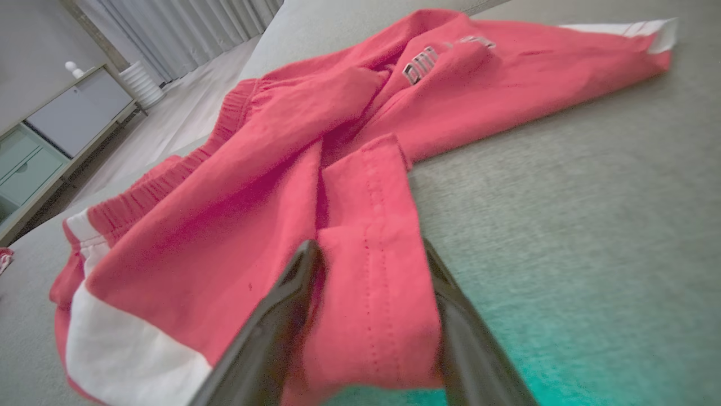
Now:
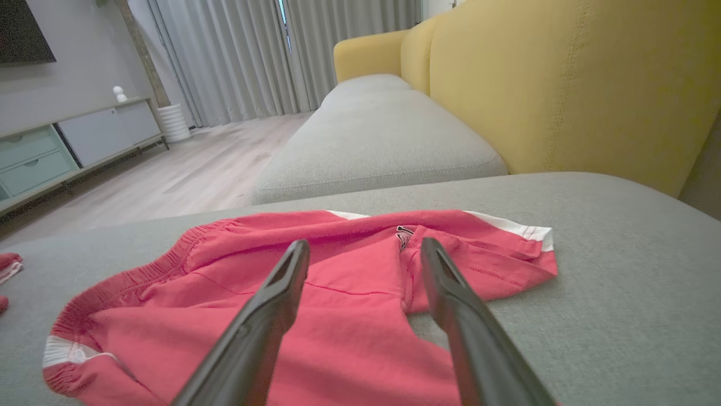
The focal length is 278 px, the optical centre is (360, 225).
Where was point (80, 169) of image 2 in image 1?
[71, 160]
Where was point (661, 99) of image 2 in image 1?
out of view
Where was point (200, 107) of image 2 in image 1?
[161, 58]
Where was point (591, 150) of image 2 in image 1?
out of view
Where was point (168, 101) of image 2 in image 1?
[126, 62]
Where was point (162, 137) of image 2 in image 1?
[136, 104]
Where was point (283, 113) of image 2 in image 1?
[248, 37]
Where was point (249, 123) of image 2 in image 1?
[217, 61]
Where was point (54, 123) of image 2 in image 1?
[23, 120]
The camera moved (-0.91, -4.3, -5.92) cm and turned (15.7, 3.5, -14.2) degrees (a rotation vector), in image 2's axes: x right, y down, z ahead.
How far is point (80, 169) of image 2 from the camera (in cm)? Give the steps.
Match in image 1: (71, 160)
Lens distortion: too large to triangulate
Depth ~ 181.1 cm
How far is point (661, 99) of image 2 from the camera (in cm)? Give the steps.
Match in image 1: out of view, so can't triangulate
Depth ~ 41.2 cm
